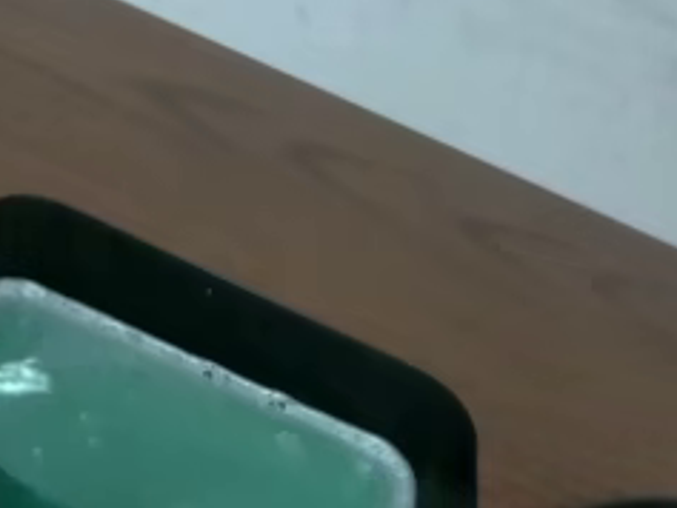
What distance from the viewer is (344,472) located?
0.332 m

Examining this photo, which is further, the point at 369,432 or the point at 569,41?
the point at 569,41

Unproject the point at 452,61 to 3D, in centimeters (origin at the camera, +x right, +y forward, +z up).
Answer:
(7.4, 59.6, 12.5)

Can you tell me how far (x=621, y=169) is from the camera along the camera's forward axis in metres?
0.639

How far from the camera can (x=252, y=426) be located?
0.329m

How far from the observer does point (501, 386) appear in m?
0.435

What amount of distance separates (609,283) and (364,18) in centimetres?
22.5

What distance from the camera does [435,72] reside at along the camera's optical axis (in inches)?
23.63

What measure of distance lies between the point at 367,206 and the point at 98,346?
0.218 m

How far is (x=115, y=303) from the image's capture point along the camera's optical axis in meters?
0.334

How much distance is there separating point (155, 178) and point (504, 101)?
269 mm

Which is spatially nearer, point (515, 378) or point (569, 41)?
point (515, 378)

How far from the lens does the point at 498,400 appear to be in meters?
0.424

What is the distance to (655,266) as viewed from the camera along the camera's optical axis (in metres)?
0.626

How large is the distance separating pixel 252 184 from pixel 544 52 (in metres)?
0.232

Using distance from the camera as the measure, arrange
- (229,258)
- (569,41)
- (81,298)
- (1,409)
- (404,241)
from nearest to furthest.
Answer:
1. (1,409)
2. (81,298)
3. (229,258)
4. (404,241)
5. (569,41)

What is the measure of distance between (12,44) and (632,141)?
0.399m

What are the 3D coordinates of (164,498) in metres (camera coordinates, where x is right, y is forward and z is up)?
(-0.054, 0.290, -0.076)

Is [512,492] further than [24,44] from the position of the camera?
No

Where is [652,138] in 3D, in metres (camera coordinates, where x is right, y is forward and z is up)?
(0.212, 0.626, 0.079)

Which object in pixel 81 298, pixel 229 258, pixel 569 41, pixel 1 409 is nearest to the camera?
pixel 1 409

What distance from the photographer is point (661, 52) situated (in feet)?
1.947

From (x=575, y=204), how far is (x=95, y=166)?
1.161 ft
